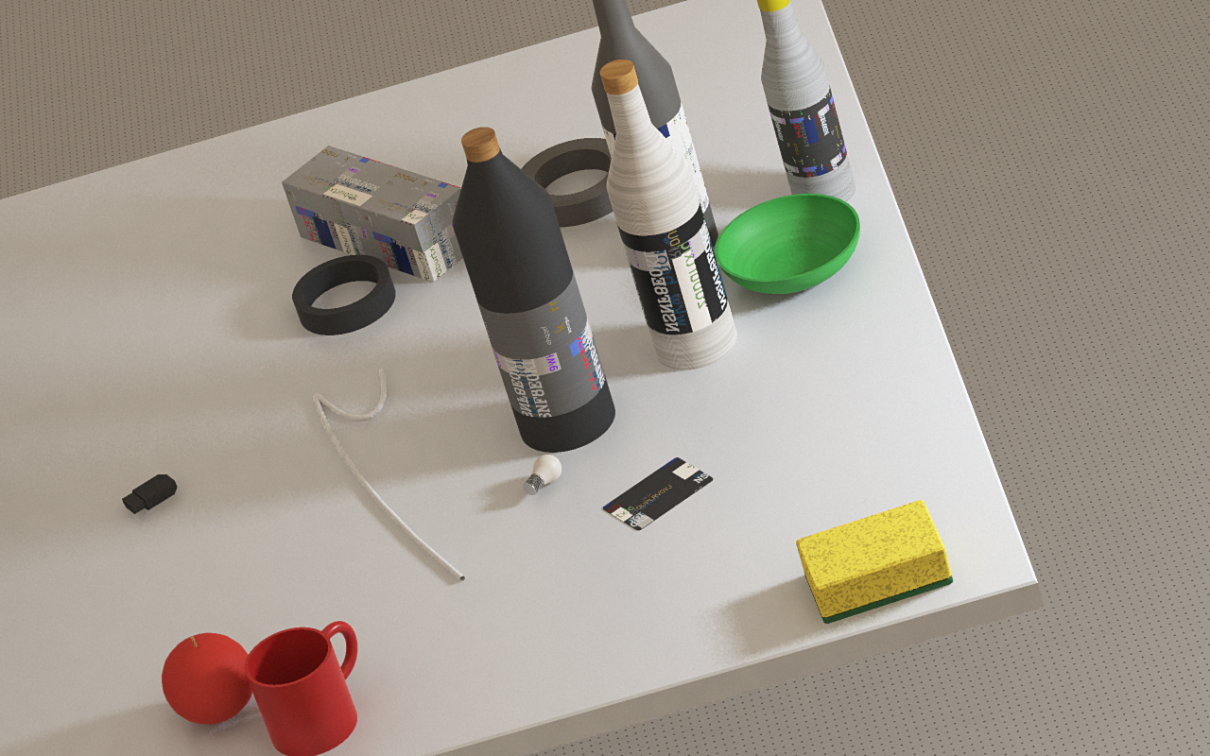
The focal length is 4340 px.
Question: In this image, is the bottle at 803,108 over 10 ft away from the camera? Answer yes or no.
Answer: yes

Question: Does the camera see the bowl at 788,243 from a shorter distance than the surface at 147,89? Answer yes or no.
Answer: yes

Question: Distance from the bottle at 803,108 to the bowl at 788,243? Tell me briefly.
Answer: Estimated: 0.4 ft.

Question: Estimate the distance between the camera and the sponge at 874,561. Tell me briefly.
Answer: 11.6 ft or so.

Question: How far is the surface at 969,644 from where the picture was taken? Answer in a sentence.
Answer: It's 16.0 ft away.

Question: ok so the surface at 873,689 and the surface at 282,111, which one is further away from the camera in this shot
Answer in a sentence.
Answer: The surface at 282,111 is farther.

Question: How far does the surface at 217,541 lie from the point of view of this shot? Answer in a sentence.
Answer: The surface at 217,541 sits about 12.7 ft away.

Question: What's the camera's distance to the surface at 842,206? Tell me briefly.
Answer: 13.1 ft.

